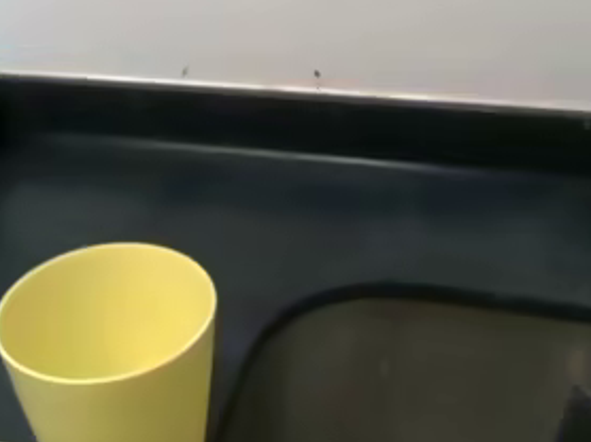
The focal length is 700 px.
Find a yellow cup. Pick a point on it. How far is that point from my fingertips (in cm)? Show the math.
Where the fingertips would meet: at (226, 368), depth ≈ 9.8 cm
Yellow cup: at (103, 326), depth ≈ 29.2 cm
Ahead = object depth - fingertip depth = 29.2 - 9.8 = 19.4 cm
Right of the fingertips ≈ -5.1 cm
Down from the fingertips ≈ 4.0 cm
Total distance = √(ahead² + right² + down²) = √(19.4² + (-5.1)² + 4.0²) = 20.5 cm
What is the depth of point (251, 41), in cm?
52.5
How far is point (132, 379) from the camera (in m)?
0.224
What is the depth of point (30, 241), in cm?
43.7
